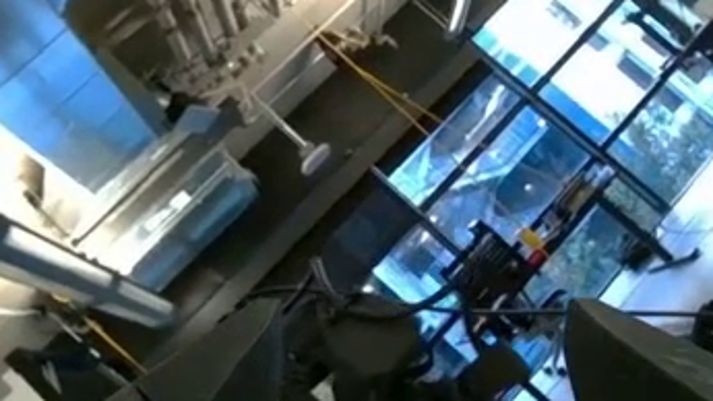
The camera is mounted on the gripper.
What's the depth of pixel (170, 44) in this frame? Approx. 138.9 inches
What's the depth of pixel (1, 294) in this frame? Approx. 152.3 inches
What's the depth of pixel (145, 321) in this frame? Approx. 162.1 inches
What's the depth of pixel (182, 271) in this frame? Approx. 186.3 inches
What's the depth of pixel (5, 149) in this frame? Approx. 120.9 inches
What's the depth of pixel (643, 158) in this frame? Approx. 179.0 inches
